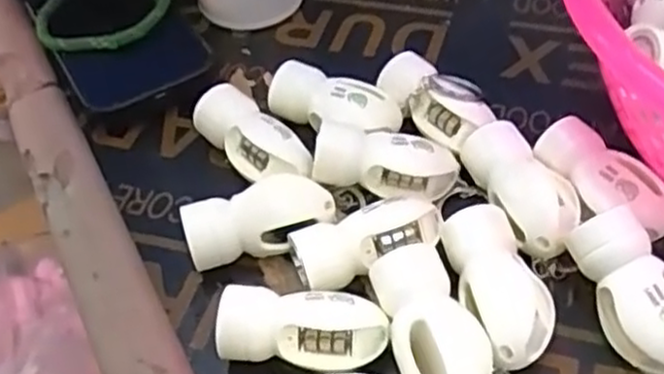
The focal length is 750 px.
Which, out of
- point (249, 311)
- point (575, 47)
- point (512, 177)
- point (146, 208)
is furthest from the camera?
point (575, 47)

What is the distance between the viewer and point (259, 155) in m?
0.355

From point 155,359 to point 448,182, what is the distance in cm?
15.1

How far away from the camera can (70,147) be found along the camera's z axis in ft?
1.252

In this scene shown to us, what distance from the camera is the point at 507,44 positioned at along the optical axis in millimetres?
430

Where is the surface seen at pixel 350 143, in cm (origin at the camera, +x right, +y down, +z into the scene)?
(0.9, -2.0, 34.0)

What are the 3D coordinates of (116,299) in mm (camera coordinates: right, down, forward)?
(-92, 49, 323)

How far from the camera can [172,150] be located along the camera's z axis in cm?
39.3

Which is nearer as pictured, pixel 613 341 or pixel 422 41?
pixel 613 341

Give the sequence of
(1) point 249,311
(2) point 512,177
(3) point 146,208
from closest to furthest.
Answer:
1. (1) point 249,311
2. (2) point 512,177
3. (3) point 146,208

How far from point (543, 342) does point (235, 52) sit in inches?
9.54

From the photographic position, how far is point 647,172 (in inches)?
12.69

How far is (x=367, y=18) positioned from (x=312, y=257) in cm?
18.8

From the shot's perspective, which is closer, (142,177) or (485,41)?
(142,177)

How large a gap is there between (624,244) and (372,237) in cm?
10.0

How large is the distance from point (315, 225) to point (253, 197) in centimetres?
3.2

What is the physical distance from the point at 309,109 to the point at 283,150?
0.035m

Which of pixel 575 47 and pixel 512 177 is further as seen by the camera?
pixel 575 47

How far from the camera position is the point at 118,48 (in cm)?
42.0

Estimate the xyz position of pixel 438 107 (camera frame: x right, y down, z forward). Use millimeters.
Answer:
(52, -38, 363)

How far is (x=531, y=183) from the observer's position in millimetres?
321

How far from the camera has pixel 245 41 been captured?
0.444 meters

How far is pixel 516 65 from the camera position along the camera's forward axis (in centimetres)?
41.2
